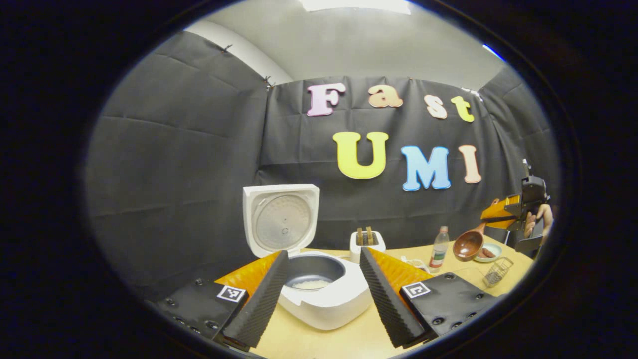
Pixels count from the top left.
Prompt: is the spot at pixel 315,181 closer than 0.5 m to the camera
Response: no

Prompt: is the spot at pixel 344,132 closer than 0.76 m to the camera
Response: no

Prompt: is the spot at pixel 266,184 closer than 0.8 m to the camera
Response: no

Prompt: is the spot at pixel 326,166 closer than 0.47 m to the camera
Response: no

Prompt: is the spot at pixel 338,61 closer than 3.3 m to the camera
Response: yes

